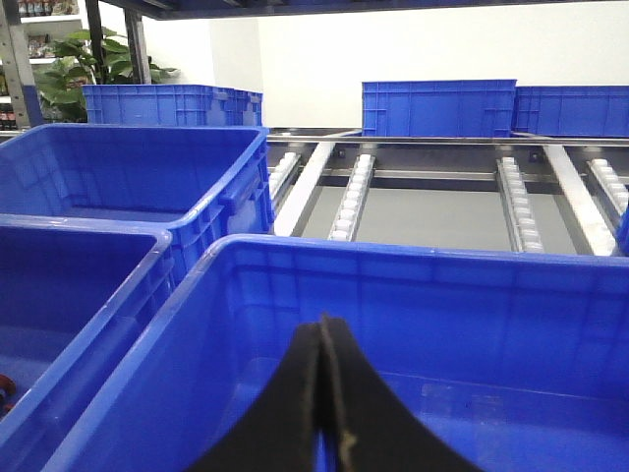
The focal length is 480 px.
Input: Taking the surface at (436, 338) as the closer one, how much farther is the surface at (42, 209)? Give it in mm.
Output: 371 millimeters
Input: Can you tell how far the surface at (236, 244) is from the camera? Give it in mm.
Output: 484 millimeters
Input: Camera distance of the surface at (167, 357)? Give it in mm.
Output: 383 millimeters
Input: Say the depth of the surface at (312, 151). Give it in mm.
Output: 1135 millimeters
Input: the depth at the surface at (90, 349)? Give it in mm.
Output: 373 millimeters
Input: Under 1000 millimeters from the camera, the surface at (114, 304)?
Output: yes
